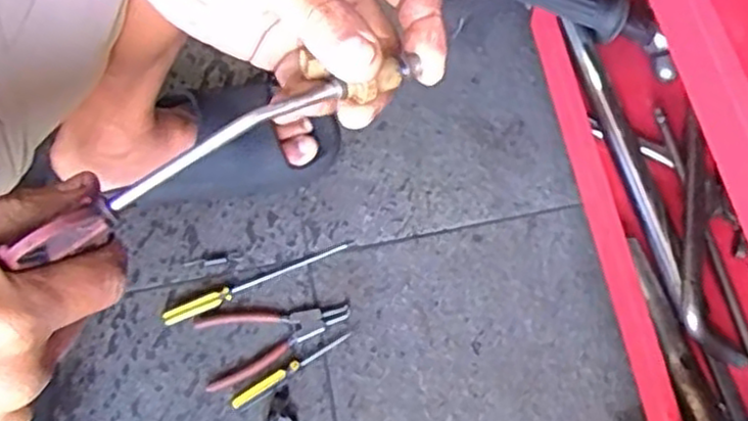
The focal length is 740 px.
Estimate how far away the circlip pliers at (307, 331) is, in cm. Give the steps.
Edge pixels: (199, 328), (345, 301)
Physical span across the line of sight ≈ 13.4 cm
Span in pixels = √((345 − 199)² + (328 − 301)²) = 148 px
Distance from the camera = focal length × physical span ÷ span in pixels = 740 × 13.4 ÷ 148 = 67.0 cm
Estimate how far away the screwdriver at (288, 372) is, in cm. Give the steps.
Edge pixels: (232, 407), (350, 331)
Physical span across the line of sight ≈ 12.5 cm
Span in pixels = √((350 − 232)² + (407 − 331)²) = 140 px
Distance from the camera = focal length × physical span ÷ span in pixels = 740 × 12.5 ÷ 140 = 66.1 cm
